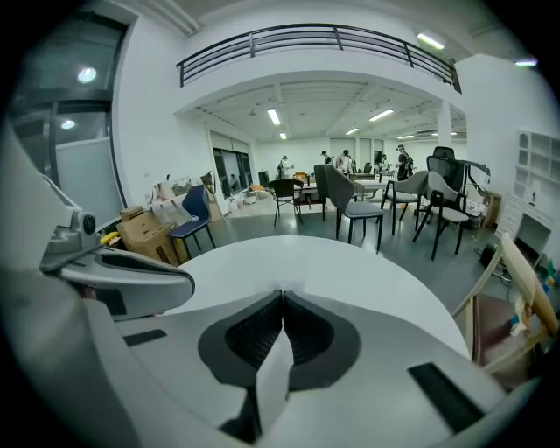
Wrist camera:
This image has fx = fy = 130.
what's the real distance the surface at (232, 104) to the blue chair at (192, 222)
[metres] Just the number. 3.22
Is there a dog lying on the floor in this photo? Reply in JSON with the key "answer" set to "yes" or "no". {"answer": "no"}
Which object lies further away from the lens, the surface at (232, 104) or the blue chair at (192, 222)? surface at (232, 104)
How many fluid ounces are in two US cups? Two US cups hold 16 US fluid ounces.
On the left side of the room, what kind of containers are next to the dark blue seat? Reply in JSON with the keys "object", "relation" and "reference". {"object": "cardboard boxes", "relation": "next to", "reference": "dark blue chair"}
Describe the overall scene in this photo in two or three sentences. A fisheye view shows a large, white-walled room with a railed upper level and bright ceiling lights. A round white table is in the foreground behind the gripper, with various chairs standing beyond it. Several figures and more furniture can be seen in the background.
